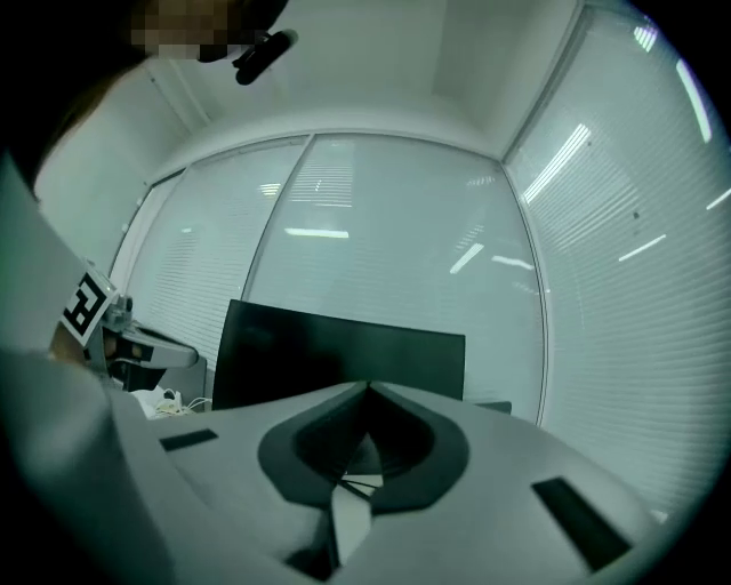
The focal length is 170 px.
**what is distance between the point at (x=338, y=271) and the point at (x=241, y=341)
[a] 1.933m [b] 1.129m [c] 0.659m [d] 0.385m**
[d]

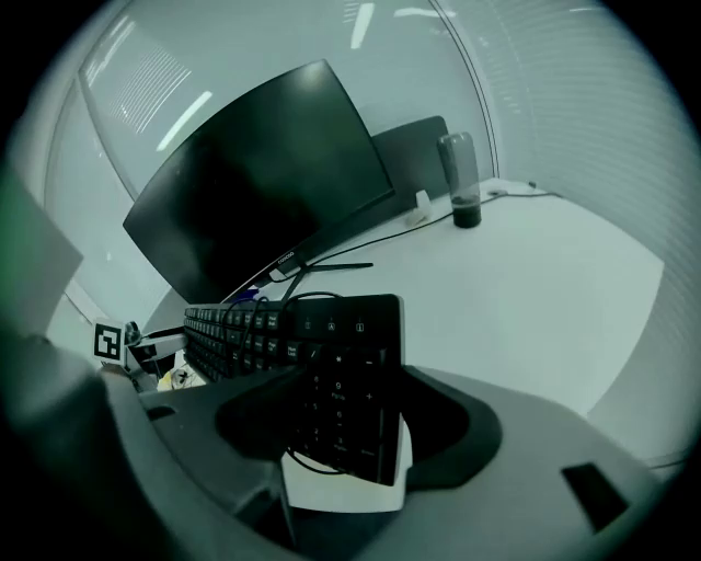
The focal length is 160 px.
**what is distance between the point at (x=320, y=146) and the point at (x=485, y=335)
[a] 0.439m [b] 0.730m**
[a]

